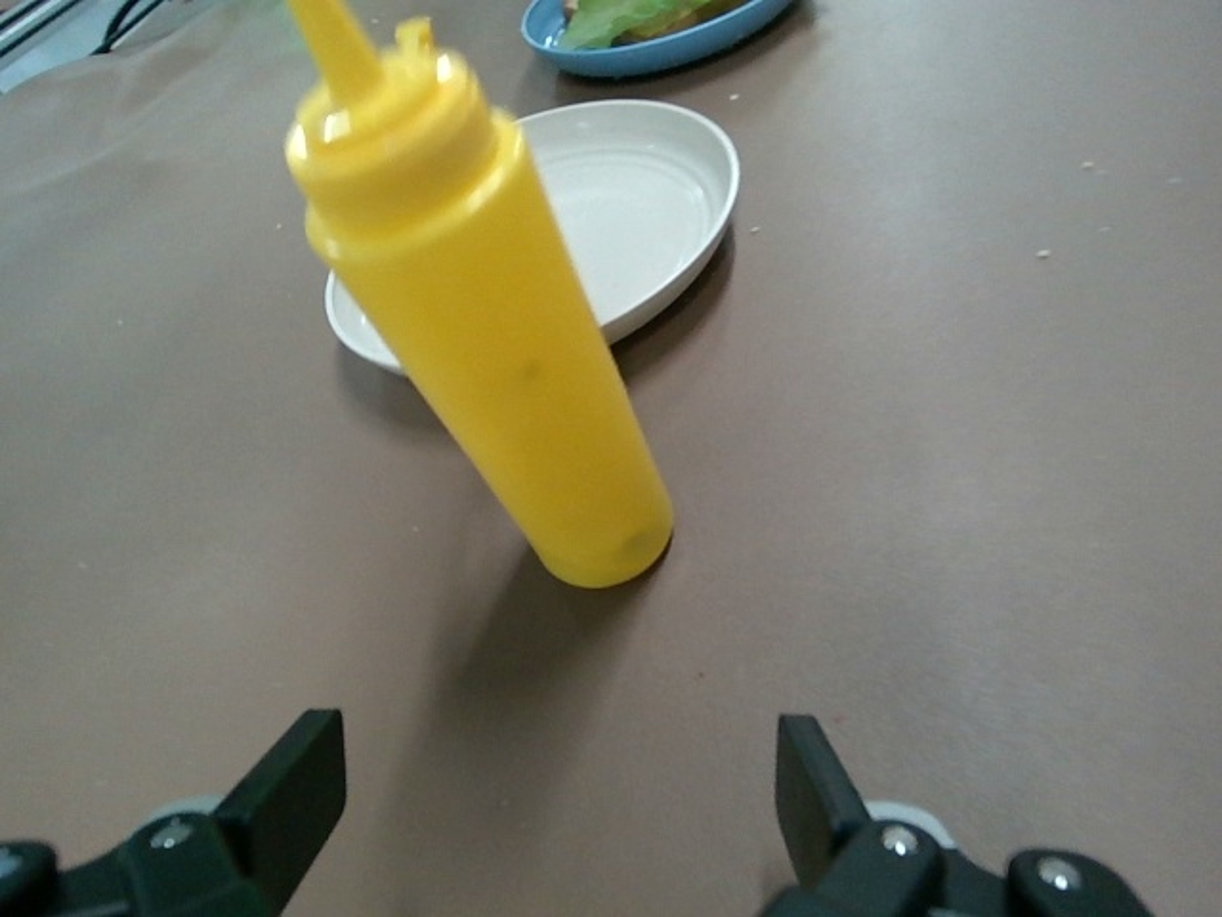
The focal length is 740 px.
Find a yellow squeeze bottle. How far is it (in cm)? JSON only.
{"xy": [430, 218], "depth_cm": 13.5}
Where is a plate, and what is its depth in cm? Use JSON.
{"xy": [638, 176], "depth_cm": 36.3}
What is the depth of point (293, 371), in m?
0.356
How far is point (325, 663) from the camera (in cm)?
24.3
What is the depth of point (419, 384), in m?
0.175
